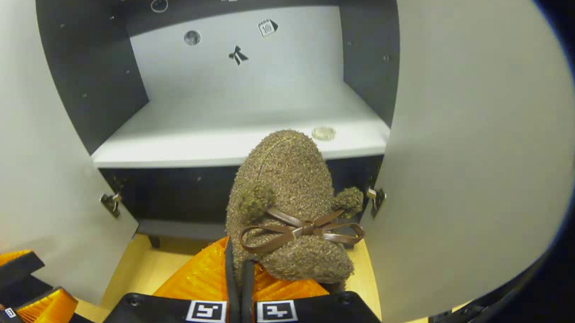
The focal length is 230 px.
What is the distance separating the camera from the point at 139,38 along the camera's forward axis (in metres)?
0.367

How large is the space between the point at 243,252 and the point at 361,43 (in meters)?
0.392

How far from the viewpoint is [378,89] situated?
316 mm

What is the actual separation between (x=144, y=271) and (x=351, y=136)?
1.770 ft

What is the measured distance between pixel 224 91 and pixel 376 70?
0.342 metres

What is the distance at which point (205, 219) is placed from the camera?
0.420m

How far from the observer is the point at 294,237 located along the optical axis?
112mm

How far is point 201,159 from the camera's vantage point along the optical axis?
293 millimetres

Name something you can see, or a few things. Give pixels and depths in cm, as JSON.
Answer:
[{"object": "fuzzy brown slipper", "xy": [289, 202], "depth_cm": 12.9}]

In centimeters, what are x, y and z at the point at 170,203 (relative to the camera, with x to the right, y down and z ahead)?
(-25.2, 11.2, 44.7)

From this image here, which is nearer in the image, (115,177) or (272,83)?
(115,177)

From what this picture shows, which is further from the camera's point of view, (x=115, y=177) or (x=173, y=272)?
(x=173, y=272)

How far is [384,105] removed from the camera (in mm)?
304

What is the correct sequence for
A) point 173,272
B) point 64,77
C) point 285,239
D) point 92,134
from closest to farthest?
point 285,239 < point 64,77 < point 92,134 < point 173,272

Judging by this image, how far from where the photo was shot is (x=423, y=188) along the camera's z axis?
0.693 feet

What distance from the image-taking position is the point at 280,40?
1.384 feet

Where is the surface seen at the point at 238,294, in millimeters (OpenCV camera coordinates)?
(-18, 67, 83)

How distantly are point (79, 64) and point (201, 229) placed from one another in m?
0.422
